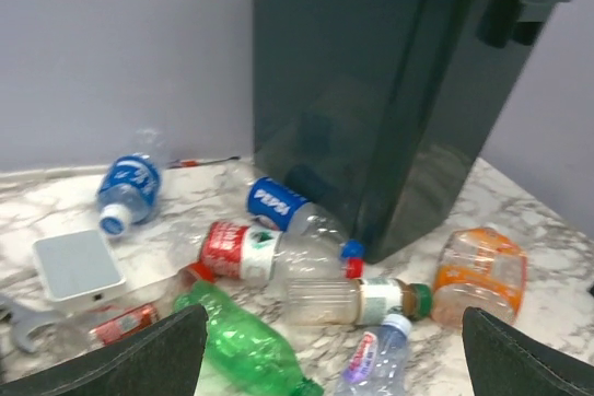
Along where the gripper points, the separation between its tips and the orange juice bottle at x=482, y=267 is 25cm.
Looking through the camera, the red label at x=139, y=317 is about 38cm away.
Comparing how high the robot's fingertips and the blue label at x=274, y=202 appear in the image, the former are lower.
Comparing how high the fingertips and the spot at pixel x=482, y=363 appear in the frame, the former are higher.
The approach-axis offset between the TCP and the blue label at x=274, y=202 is 34cm.
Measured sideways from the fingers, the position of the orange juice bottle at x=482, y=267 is 17cm to the right.
